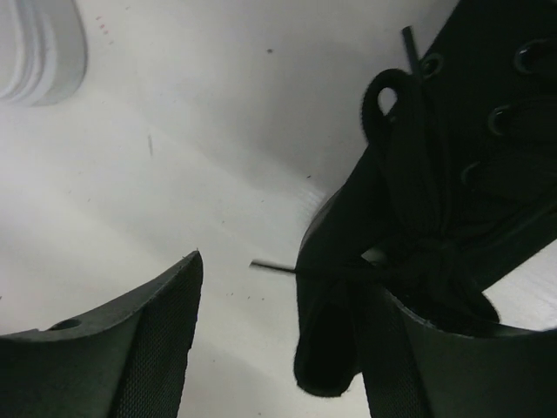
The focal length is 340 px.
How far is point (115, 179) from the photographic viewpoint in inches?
8.44

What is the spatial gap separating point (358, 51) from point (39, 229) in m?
0.259

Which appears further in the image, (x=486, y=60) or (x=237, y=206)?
(x=237, y=206)

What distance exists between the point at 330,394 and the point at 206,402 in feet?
0.660

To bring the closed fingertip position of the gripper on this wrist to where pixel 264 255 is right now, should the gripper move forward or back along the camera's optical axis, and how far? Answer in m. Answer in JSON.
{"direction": "forward", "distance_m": 0.055}

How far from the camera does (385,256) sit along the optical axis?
104 millimetres

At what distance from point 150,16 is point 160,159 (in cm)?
7.3

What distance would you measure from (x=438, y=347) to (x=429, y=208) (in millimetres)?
40

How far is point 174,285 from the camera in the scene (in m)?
0.106

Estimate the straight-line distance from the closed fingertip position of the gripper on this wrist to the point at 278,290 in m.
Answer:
0.069

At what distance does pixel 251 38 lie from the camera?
0.153 meters

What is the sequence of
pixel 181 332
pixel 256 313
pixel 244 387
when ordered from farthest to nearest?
pixel 244 387
pixel 256 313
pixel 181 332

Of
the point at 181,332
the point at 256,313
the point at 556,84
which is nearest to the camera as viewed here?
the point at 556,84

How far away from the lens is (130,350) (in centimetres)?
7.5

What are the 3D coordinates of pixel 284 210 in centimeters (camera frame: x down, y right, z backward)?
(0.0, 0.4, -18.6)

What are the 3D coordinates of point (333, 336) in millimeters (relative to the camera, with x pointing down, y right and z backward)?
(49, 22, -133)

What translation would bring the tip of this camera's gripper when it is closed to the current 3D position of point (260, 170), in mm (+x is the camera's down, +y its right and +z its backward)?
(-42, -7, -31)

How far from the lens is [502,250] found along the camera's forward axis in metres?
0.102

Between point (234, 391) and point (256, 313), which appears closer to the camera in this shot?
point (256, 313)

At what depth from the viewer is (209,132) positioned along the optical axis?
180mm

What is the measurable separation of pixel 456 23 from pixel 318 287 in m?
0.091

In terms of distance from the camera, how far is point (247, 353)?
0.806 feet

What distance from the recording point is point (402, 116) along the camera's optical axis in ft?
0.295

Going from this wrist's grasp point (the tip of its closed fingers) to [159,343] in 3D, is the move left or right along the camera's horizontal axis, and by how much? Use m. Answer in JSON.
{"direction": "left", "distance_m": 0.030}

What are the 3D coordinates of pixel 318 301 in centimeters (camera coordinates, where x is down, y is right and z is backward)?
(3.2, 1.5, -12.0)

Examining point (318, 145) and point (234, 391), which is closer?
point (318, 145)

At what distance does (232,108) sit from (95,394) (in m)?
0.138
